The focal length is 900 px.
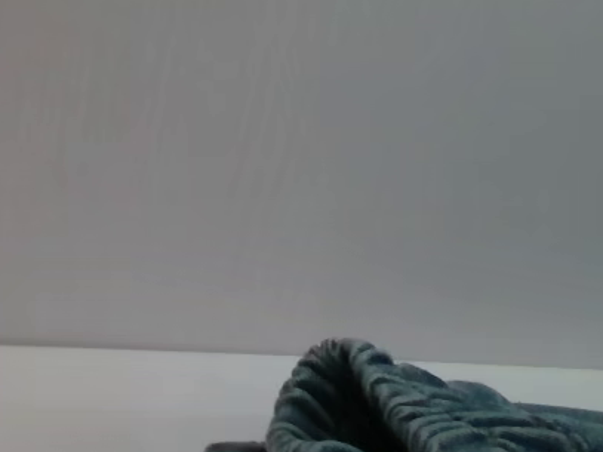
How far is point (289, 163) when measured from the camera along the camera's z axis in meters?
0.345

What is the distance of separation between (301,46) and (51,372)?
158mm

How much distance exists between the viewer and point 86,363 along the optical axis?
36.3cm

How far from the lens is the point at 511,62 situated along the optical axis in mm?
347

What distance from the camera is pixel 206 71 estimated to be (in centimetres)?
31.7

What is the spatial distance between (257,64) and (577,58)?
12.8 centimetres

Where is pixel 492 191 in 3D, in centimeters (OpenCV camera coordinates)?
(8.0, -1.4, 37.7)

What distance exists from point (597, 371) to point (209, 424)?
0.212 m

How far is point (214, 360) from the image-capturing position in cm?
38.0

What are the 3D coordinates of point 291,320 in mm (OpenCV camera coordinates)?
(-4, 41, 385)

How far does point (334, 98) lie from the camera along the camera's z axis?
33.5 cm

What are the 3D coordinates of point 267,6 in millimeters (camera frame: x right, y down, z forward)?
(-12, -76, 311)

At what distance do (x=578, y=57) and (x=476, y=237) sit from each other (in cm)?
8.6

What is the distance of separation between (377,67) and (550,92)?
0.248 ft

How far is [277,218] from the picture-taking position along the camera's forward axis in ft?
1.167

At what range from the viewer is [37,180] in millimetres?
321

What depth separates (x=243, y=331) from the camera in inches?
15.02

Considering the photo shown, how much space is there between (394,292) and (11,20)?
19.2cm
